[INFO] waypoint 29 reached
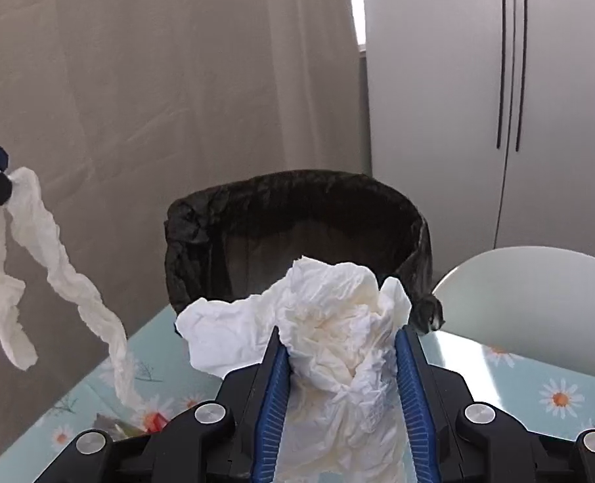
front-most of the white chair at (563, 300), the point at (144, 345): white chair at (563, 300)
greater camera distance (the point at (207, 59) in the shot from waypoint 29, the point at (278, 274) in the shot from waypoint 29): point at (207, 59) in the shot from waypoint 29
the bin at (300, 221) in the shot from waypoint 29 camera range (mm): 490
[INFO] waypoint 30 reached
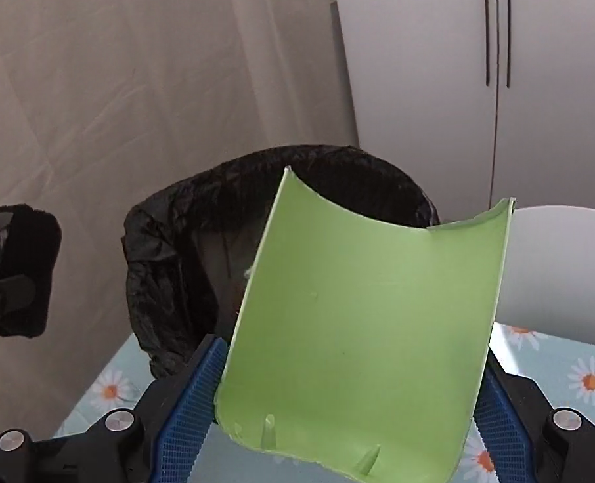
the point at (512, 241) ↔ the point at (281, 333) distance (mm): 411
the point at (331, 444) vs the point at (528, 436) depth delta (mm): 34
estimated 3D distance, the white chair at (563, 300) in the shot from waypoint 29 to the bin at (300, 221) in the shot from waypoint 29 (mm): 358
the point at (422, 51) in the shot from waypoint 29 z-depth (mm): 1130
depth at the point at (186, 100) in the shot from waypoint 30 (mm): 754
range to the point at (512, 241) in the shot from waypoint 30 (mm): 428
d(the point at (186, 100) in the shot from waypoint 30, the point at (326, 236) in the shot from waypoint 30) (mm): 734
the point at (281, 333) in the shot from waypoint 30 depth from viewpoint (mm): 107
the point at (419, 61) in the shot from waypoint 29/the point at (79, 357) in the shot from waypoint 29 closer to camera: point at (79, 357) in the shot from waypoint 29
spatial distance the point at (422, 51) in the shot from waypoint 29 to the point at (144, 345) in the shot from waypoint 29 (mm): 1132
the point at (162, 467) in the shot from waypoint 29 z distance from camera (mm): 63
